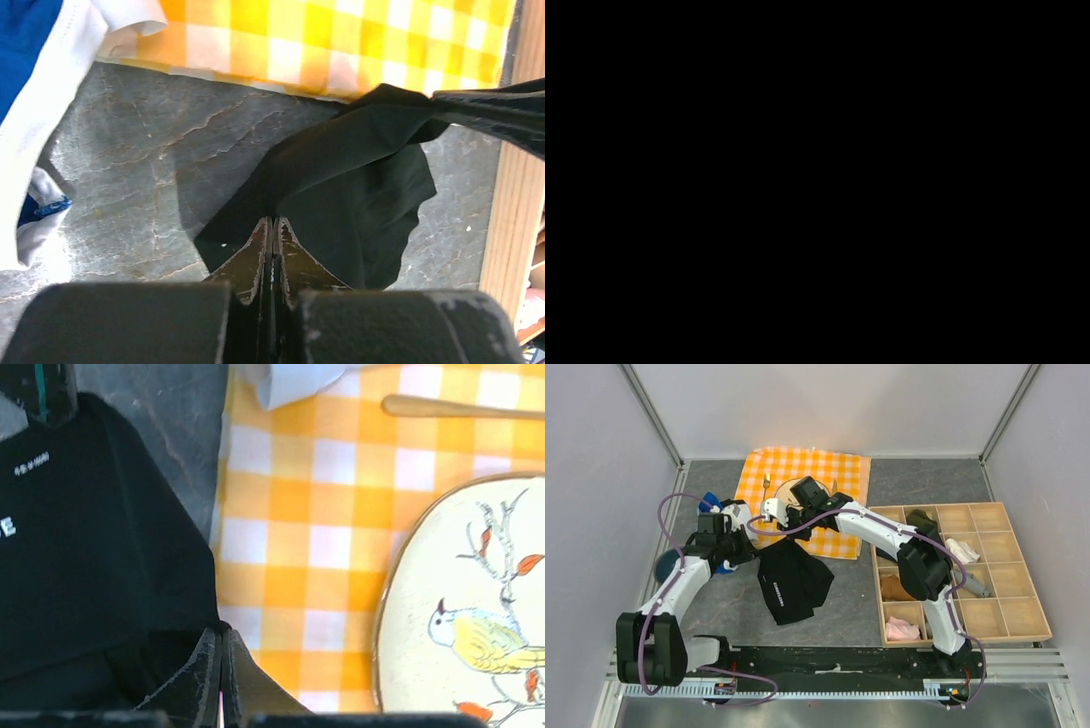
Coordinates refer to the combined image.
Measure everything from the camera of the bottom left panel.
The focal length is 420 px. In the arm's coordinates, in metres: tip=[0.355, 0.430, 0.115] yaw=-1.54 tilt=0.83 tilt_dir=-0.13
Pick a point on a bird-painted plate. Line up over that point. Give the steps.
Bird-painted plate: at (484, 643)
Spot straight below the gripper: (200, 611)
Offset right in the image ≈ 0.178 m
Offset up in the image ≈ -0.026 m
Image right, in the arm's axes = (cos(yaw), sin(yaw)) = (cos(-1.54), sin(-1.54)) = (0.031, -1.000)
Image up, in the arm's axes = (-sin(yaw), cos(yaw)) = (1.000, 0.031)
Move = offset right × image right + offset up × image up = 0.178 × (0.031, -1.000) + (-0.026) × (1.000, 0.031) = (-0.020, -0.179) m
New position = tip + move = (0.355, 0.430) + (-0.020, -0.179) = (0.335, 0.251) m
Distance to move = √((-0.020)² + (-0.179)²) = 0.180 m
Lined up before moving (within 0.02 m)? 0.180 ≥ 0.02, so no
